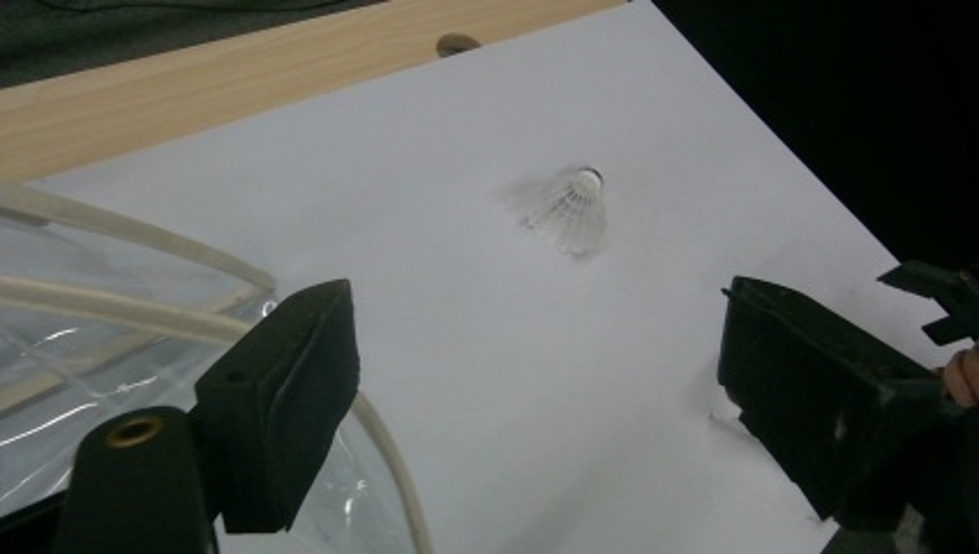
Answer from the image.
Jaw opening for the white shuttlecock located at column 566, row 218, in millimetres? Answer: 57 mm
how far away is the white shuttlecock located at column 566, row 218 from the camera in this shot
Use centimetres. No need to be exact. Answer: 42 cm
